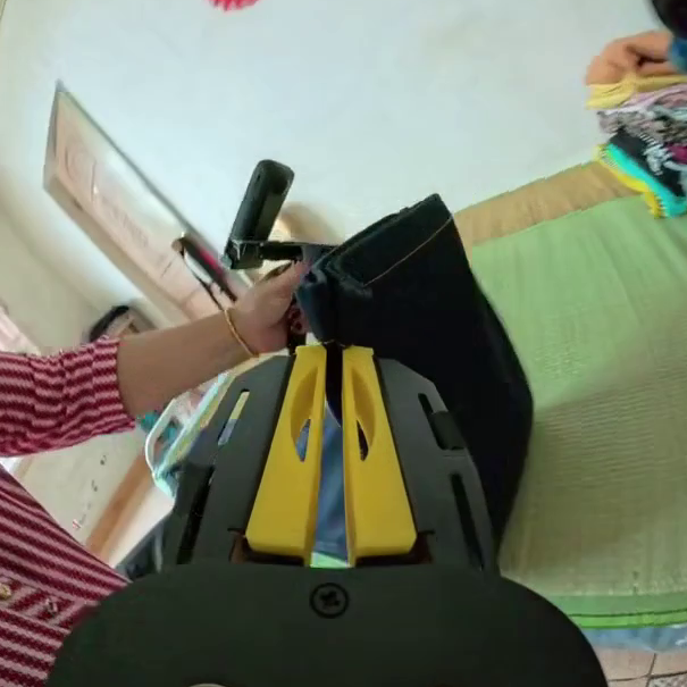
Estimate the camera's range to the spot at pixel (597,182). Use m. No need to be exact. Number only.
0.79

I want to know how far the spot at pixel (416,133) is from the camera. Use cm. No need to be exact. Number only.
107

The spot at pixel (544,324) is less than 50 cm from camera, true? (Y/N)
N.

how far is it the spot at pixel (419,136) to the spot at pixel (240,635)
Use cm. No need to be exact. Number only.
137

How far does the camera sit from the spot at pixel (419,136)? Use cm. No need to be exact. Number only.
107

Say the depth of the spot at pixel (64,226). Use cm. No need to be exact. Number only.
233

